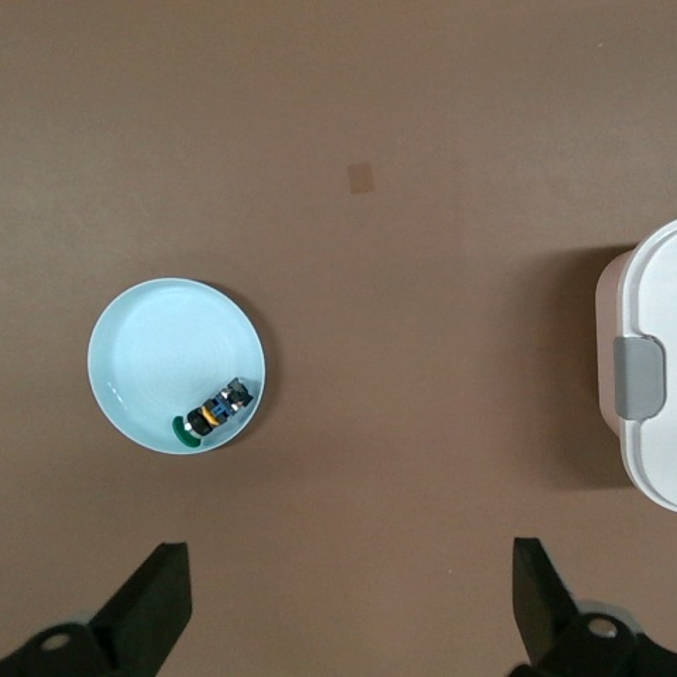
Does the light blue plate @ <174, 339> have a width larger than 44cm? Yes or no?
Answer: No
